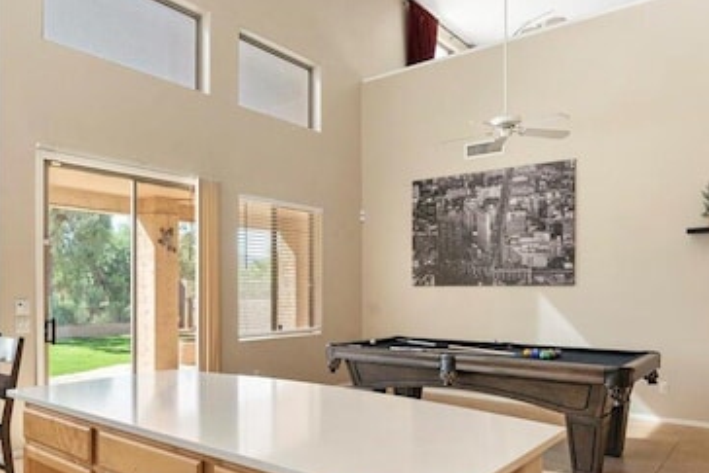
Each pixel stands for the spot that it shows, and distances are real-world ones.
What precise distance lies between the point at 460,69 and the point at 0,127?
511 cm

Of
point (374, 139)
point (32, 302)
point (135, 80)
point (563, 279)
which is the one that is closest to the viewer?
point (32, 302)

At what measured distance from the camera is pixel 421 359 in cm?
442

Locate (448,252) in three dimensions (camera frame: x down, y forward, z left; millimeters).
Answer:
(209, 6974, -1066)

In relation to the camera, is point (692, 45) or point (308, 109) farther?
point (308, 109)

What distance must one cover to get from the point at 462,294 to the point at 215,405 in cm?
519

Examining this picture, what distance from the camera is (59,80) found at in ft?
14.5

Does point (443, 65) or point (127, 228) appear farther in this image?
point (443, 65)

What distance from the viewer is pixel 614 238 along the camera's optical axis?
6.04m

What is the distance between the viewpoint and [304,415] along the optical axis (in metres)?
1.81

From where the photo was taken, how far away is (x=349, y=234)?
300 inches

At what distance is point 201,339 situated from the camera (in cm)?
546

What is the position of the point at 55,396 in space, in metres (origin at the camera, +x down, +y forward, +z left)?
(0.62, 2.03, 1.16)

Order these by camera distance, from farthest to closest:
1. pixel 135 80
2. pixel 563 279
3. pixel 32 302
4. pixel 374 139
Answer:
pixel 374 139 > pixel 563 279 > pixel 135 80 > pixel 32 302

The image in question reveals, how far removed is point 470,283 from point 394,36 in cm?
398

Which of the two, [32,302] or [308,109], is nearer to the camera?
[32,302]

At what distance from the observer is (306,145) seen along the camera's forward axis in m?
7.04

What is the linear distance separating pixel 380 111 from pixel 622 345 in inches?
158

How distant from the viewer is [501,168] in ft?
21.9

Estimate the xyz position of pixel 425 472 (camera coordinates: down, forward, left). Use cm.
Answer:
(54, 128, -16)

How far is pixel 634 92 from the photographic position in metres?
6.11

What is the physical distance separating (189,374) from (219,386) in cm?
34

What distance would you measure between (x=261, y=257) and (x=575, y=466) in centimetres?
378
